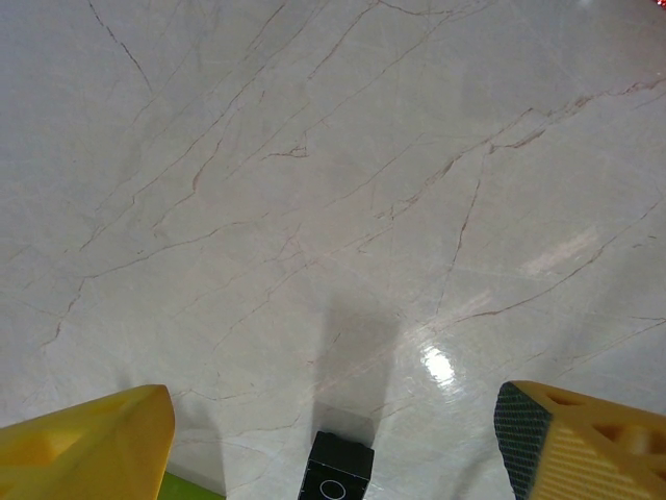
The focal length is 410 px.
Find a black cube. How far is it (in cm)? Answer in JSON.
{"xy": [338, 469], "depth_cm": 20.0}
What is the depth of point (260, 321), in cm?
21.0
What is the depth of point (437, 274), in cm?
18.1
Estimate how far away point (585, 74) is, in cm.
14.5
